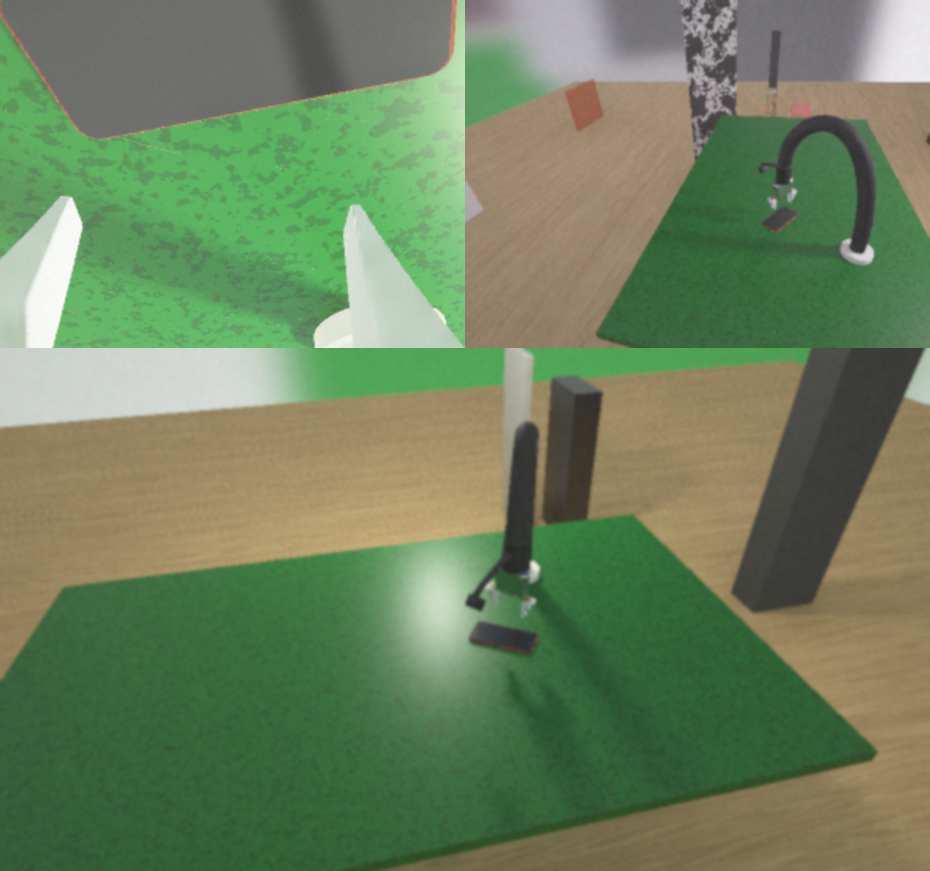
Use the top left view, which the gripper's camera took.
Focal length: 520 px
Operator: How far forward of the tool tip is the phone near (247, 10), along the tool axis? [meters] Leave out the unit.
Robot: 0.069
